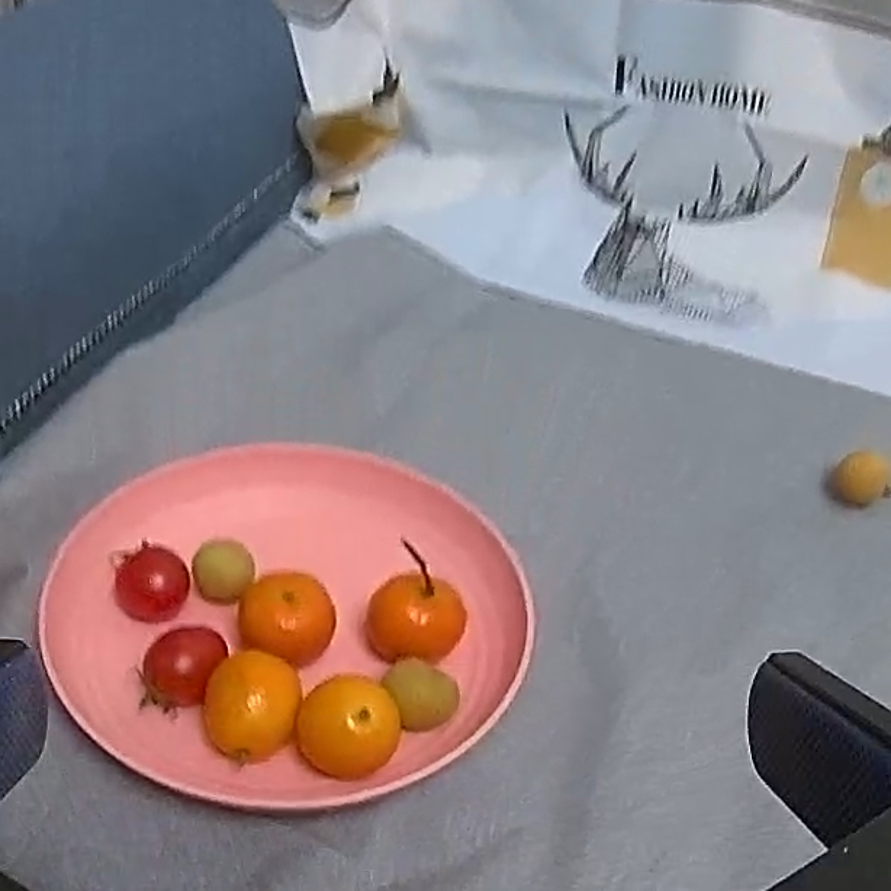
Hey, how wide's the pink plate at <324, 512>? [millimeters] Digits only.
199

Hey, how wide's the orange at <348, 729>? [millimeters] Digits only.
38

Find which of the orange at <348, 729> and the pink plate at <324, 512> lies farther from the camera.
pink plate

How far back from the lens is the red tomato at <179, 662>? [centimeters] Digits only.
39.8

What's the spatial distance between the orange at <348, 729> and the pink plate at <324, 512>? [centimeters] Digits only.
13.9

